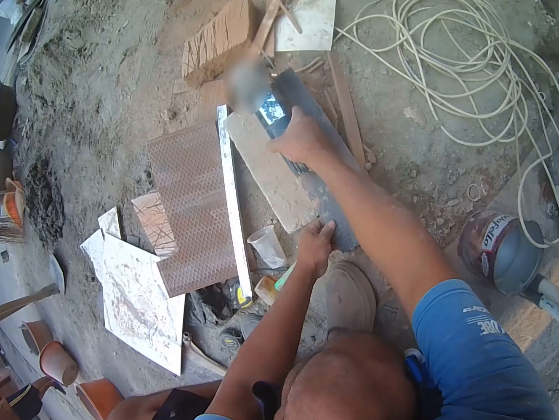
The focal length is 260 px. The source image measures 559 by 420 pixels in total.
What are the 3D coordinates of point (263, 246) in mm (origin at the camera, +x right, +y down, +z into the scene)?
(-38, 84, 596)

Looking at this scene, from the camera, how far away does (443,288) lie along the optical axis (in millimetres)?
226

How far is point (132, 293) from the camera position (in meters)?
0.735

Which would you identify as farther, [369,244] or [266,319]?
[266,319]

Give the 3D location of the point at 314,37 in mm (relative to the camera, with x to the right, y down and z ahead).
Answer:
(85, -451, 563)

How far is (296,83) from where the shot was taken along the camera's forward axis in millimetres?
510

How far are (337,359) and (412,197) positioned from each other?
1.455 feet

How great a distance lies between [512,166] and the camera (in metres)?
0.460

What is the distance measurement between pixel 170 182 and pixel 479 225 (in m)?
0.716

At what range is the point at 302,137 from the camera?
415 millimetres

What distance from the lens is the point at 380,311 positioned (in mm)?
545

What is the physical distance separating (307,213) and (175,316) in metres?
0.509

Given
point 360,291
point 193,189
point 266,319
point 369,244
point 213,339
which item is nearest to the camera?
point 369,244

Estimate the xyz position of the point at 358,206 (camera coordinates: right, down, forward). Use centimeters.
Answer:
(10.8, -0.5, 34.3)

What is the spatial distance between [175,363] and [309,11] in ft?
3.772

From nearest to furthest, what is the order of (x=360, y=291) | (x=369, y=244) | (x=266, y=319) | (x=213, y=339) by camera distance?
1. (x=369, y=244)
2. (x=266, y=319)
3. (x=360, y=291)
4. (x=213, y=339)

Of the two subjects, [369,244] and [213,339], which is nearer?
[369,244]

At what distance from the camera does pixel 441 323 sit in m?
0.199

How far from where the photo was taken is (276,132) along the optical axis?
0.460 m

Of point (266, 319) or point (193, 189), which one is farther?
point (193, 189)

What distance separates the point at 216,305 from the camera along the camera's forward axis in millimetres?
628

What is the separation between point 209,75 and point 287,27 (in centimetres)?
25.4

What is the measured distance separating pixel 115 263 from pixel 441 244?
993mm
